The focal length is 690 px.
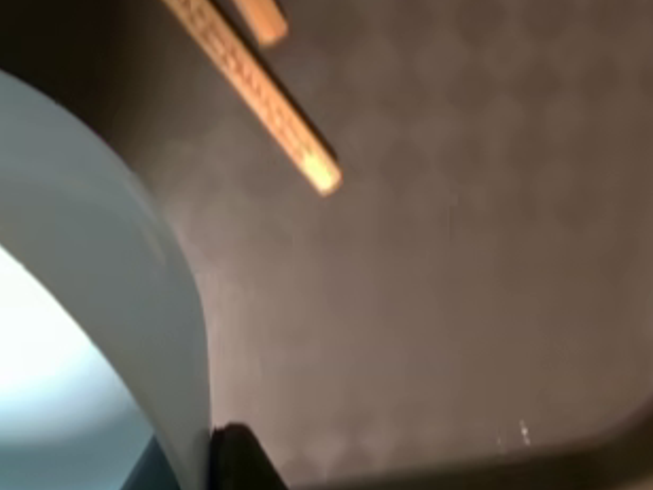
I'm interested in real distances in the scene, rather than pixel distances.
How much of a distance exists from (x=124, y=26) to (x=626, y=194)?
141mm

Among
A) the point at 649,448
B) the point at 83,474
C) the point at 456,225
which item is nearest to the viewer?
the point at 83,474

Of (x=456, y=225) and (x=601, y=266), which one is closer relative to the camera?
(x=456, y=225)

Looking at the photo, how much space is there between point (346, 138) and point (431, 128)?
22mm

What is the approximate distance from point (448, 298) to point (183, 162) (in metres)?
0.084

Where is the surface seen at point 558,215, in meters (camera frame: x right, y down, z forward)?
(0.061, -0.008, 0.200)

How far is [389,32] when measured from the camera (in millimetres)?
163

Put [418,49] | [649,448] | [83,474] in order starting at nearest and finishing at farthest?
[83,474], [418,49], [649,448]

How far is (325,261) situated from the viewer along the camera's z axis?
0.183 m

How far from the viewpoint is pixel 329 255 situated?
0.183 meters

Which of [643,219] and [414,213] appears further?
[643,219]

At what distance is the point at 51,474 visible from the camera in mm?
139

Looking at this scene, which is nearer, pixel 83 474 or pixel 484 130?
pixel 83 474

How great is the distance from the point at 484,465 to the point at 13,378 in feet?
0.500

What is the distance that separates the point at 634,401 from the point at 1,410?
0.192m

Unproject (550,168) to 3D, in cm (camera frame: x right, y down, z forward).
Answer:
(5.7, -2.0, 19.2)

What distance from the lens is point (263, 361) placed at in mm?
190

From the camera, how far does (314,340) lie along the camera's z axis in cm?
19.2

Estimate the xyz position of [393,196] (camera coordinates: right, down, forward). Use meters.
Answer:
(0.016, -0.013, 0.181)

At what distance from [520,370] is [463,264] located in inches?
1.71

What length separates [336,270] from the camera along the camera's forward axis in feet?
0.607

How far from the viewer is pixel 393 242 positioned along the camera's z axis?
0.187 metres

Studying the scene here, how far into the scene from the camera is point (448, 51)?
170 millimetres
